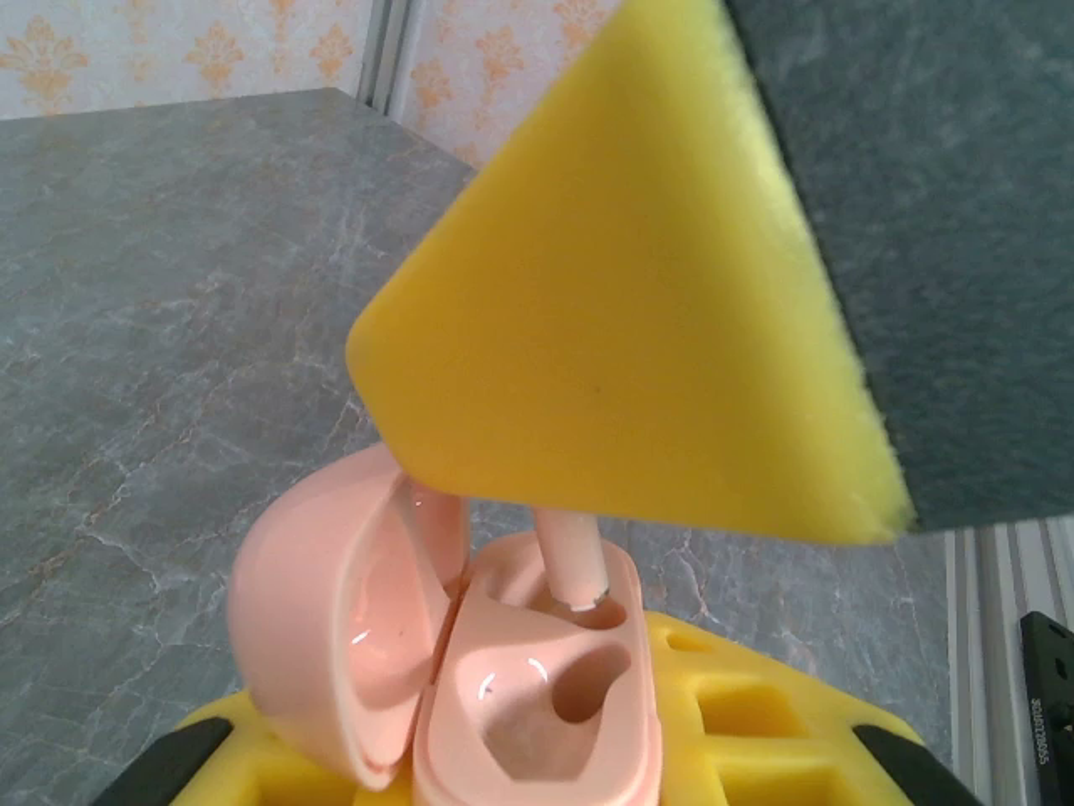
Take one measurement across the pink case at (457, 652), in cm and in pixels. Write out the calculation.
Physical size ≈ 3.8 cm
Edges: (239, 558), (659, 739)
Apparent size = √((659 − 239)² + (739 − 558)²) = 457 px
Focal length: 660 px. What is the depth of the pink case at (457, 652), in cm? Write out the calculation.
Depth = focal length × physical size ÷ apparent size = 660 × 3.8 ÷ 457 = 5.5 cm
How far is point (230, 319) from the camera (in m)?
0.39
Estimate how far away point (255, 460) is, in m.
0.32
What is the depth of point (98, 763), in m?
0.21
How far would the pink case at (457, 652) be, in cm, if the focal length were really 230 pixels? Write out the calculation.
Depth = focal length × physical size ÷ apparent size = 230 × 3.8 ÷ 457 = 1.9 cm
